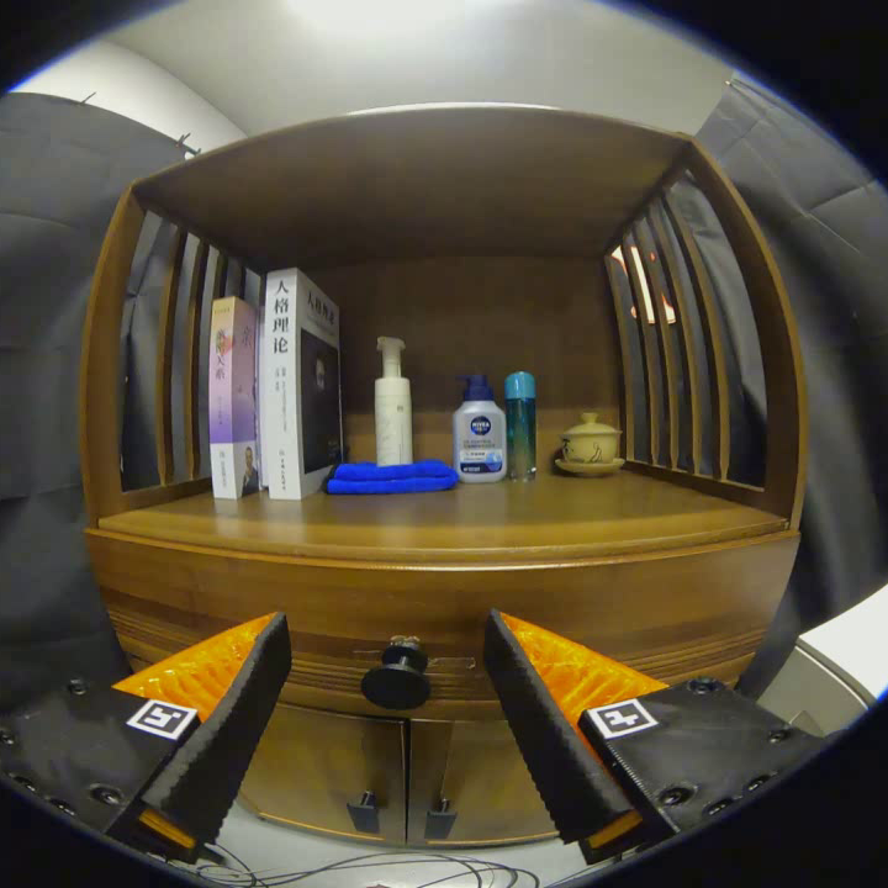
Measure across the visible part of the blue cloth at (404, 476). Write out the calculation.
True size ≈ 13.0 cm
Endpoints: (328, 479), (455, 475)
Apparent size = √((455 − 328)² + (479 − 475)²) = 127 px
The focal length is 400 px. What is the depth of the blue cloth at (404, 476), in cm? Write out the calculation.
Distance from the camera = focal length × true size ÷ apparent size = 400 × 13.0 ÷ 127 = 40.9 cm
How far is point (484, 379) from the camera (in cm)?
44.4
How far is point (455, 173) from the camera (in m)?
0.31
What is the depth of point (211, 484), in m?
0.42
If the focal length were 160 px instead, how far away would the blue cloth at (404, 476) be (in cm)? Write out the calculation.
Distance from the camera = focal length × true size ÷ apparent size = 160 × 13.0 ÷ 127 = 16.4 cm
